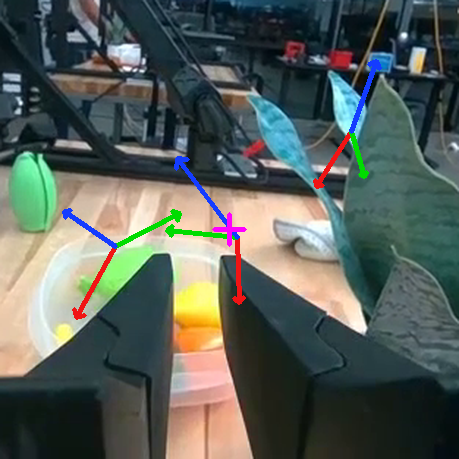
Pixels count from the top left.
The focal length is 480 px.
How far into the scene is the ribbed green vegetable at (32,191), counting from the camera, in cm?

52cm

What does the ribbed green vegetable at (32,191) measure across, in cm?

5cm

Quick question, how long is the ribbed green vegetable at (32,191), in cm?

9cm

